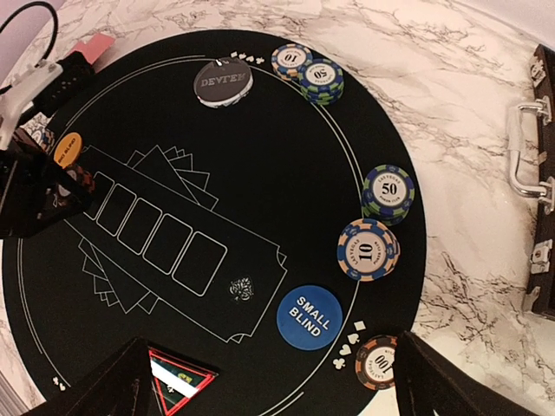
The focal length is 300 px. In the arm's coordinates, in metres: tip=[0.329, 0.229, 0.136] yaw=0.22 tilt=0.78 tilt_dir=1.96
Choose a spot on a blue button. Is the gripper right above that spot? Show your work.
Blue button: at (309, 311)
Spot straight below the gripper: (298, 326)
Error right in the picture ≈ 0.008 m
Error up in the picture ≈ 0.010 m
Picture right, in the arm's axes = (cos(yaw), sin(yaw)) = (cos(0.22), sin(0.22)) = (0.976, 0.218)
Picture up, in the arm's axes = (-sin(yaw), cos(yaw)) = (-0.218, 0.976)
Move = error right × picture right + error up × picture up = 0.008 × (0.976, 0.218) + 0.010 × (-0.218, 0.976) = (0.006, 0.012) m
Target = tip + move = (0.329, 0.229) + (0.006, 0.012) = (0.335, 0.241) m
Length of the move = √(0.006² + 0.012²) = 0.013 m
Lined up (within 0.02 m)? 0.013 < 0.02, so yes
